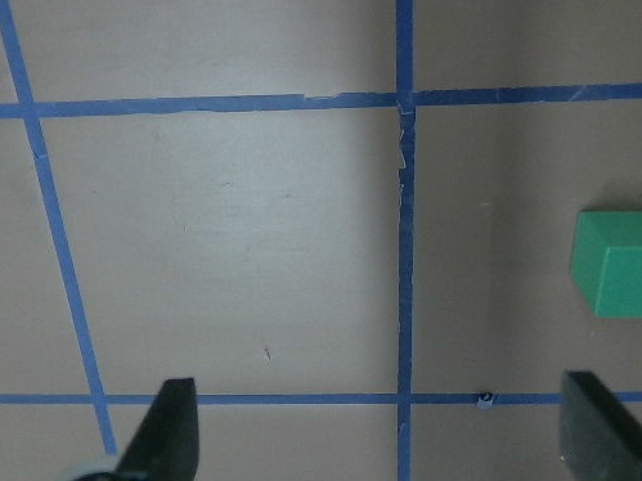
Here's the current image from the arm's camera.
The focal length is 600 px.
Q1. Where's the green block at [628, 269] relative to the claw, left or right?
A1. right

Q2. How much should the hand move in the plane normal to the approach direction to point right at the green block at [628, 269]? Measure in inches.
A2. right by 6.4, down by 0.8

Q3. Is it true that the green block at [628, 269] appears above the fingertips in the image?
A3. yes

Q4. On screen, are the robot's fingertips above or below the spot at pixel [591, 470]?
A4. above

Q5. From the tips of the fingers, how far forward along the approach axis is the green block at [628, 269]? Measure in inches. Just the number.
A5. 7.5

